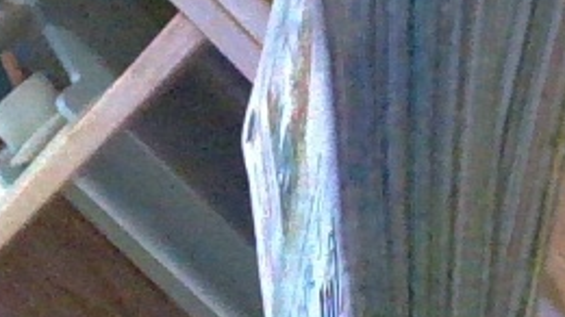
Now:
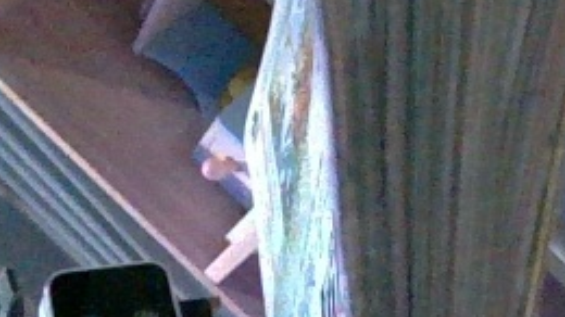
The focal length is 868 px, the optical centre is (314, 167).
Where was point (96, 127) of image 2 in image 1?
out of view
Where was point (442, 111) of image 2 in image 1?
moved
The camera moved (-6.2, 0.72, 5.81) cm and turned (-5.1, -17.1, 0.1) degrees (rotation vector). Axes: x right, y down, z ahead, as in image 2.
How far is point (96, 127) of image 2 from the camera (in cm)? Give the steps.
In image 1: out of view, so can't triangulate
Estimated depth ≈ 86.3 cm
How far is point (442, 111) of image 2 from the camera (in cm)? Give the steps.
In image 1: it moved, so can't triangulate
Estimated depth ≈ 6.2 cm
